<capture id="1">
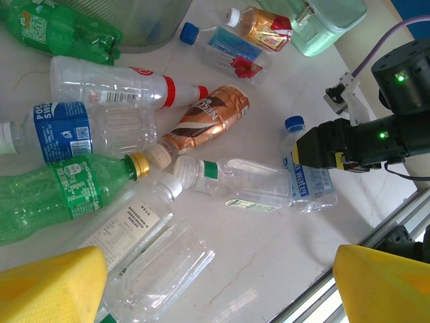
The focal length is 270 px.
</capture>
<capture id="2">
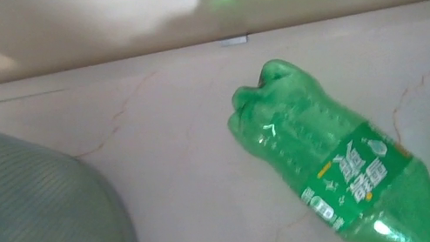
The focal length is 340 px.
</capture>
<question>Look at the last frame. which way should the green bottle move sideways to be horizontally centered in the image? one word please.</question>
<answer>left</answer>
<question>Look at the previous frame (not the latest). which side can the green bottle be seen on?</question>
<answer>left</answer>
